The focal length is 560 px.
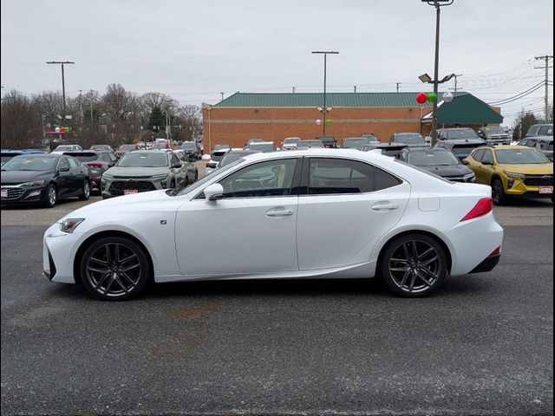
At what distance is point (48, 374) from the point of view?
3.87 m

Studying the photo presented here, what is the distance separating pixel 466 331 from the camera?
15.4 feet

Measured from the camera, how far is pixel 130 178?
48.2 ft

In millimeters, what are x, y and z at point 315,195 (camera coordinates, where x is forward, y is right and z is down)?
(5676, 380, -127)

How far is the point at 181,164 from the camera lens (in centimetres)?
1728

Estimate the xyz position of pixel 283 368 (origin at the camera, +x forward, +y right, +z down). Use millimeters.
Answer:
(4012, 40, 1146)

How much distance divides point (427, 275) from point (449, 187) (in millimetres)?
945

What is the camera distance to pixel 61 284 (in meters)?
6.38

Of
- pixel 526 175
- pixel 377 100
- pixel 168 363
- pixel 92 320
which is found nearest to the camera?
pixel 168 363

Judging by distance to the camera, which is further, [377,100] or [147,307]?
[377,100]

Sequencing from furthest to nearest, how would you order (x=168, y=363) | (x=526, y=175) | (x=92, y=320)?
(x=526, y=175) → (x=92, y=320) → (x=168, y=363)

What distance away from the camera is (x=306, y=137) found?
215 ft

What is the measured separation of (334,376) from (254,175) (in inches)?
99.1

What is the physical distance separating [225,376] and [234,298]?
1.91 metres

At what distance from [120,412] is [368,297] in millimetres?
3061

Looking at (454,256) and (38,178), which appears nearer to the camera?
(454,256)

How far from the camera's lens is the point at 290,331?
4.76m

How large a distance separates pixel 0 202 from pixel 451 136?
30808mm

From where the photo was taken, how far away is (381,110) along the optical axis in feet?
211

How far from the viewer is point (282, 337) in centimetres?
462

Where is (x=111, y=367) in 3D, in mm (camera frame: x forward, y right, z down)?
(4008, -1182, 1139)

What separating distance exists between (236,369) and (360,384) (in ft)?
2.90
